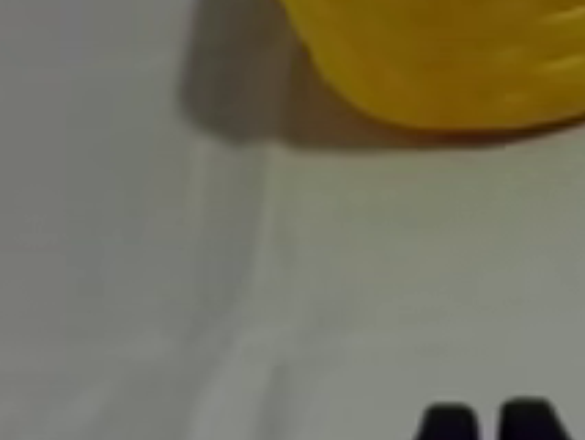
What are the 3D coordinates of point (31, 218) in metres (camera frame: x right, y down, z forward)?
(-0.114, 0.000, 0.455)

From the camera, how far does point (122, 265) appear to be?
421mm

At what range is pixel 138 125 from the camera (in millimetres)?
483

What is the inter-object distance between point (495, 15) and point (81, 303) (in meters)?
0.192

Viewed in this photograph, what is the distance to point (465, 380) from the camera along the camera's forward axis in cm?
34.1

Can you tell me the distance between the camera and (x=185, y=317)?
39.2 centimetres

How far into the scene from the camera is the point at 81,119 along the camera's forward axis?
497 millimetres

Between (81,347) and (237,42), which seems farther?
(237,42)

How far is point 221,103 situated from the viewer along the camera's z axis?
47.8 centimetres

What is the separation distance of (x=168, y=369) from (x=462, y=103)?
15.1 centimetres

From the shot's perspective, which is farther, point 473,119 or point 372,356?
point 473,119

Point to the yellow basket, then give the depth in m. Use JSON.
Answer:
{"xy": [487, 20], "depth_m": 0.371}

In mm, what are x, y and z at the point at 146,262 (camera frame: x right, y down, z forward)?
(-58, 17, 419)

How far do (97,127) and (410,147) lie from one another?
0.152 m

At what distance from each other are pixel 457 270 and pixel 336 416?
0.236ft

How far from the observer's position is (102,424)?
0.366 metres

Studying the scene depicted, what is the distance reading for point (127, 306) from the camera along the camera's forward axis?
40.3 centimetres
